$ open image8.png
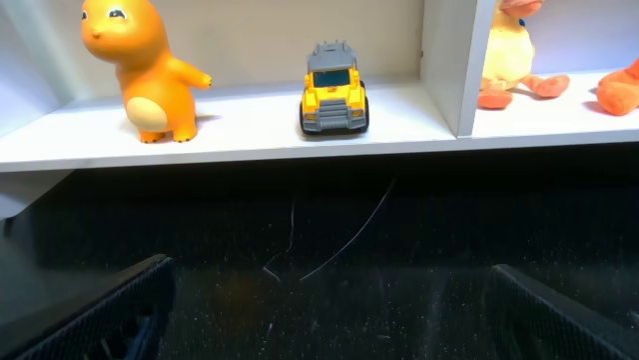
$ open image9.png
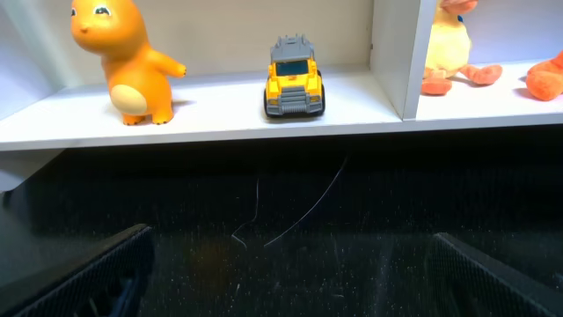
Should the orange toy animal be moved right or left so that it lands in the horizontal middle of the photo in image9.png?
left

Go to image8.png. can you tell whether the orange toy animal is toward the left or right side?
right

